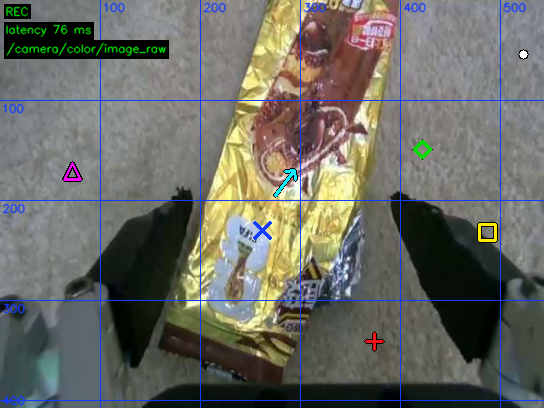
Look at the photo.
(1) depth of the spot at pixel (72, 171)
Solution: 13.0cm.
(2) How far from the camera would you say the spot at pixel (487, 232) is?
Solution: 13.2cm.
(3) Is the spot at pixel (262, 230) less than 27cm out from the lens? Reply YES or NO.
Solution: YES.
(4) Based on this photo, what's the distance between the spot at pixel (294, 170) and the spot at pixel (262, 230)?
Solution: 2.6cm.
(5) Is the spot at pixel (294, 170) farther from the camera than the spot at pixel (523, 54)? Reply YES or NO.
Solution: NO.
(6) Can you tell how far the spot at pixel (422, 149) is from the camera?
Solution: 14.0cm.
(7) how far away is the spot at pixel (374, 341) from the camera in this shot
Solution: 11.9cm.
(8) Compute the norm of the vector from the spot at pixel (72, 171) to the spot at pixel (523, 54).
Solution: 24.6cm.
